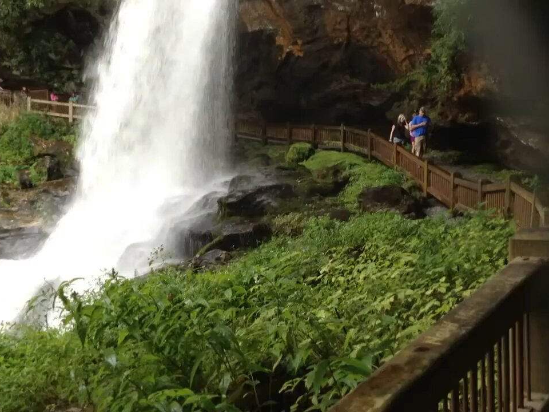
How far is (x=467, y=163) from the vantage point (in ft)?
59.0

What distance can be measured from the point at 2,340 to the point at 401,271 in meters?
5.00

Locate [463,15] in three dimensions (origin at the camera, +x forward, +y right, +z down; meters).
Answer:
(14.49, 4.36, -4.39)

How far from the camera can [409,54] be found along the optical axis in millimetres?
17942

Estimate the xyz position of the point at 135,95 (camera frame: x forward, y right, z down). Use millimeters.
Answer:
(20537, -4608, -3675)

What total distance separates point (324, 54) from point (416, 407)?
18.5m

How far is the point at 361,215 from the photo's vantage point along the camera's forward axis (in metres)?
12.3

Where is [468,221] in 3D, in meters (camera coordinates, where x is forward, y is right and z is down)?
(9.81, 3.03, 0.24)

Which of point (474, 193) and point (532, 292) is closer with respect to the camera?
point (532, 292)

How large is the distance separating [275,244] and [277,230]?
90cm

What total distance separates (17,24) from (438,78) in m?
16.9

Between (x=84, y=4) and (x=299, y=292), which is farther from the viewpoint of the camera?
(x=84, y=4)

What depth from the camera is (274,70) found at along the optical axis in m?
21.0

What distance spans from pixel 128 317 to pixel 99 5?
21615 mm

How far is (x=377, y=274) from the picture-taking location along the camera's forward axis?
7.51m

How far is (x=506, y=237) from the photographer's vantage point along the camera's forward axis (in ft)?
25.4

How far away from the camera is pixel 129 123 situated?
2030 cm

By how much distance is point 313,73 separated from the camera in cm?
2068

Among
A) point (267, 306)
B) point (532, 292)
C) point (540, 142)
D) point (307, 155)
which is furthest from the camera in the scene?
point (307, 155)

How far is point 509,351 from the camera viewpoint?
329cm

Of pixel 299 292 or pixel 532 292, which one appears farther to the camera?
pixel 299 292

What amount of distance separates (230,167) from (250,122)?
2.76 m

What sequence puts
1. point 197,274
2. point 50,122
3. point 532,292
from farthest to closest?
point 50,122, point 197,274, point 532,292
